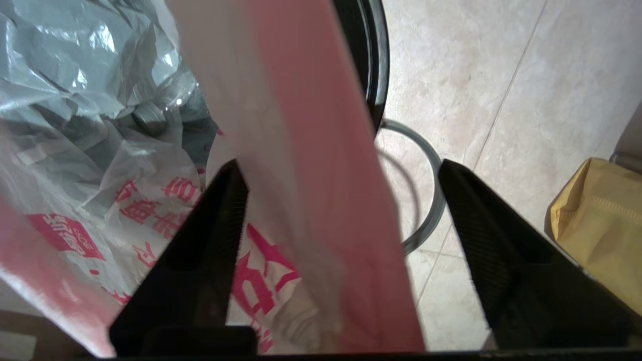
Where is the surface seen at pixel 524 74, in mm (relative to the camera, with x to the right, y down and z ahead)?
(296, -158, 472)

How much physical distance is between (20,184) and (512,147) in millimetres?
585

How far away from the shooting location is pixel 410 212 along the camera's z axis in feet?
1.806

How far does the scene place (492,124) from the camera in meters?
0.499

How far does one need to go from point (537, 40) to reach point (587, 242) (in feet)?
1.025

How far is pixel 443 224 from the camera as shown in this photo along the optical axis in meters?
0.562

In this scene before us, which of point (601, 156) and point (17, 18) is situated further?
point (601, 156)

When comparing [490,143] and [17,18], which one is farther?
[490,143]

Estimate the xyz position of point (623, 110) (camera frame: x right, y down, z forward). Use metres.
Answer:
(0.465, -0.112, 0.497)

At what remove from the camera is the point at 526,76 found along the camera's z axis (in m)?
0.474

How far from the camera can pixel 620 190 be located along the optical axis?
462 mm

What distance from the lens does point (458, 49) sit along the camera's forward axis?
1.496 feet

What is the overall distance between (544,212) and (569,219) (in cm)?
3.7

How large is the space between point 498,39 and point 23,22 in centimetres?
51.1

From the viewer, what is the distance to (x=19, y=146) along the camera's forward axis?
0.680ft

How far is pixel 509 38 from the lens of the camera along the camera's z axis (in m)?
0.452

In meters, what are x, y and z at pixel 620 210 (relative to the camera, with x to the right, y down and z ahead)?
(0.419, 0.040, 0.452)

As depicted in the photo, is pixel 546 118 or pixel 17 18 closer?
pixel 17 18

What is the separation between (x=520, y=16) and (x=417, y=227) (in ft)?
1.139

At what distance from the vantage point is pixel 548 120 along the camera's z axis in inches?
19.65

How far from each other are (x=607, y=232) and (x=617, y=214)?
30 millimetres
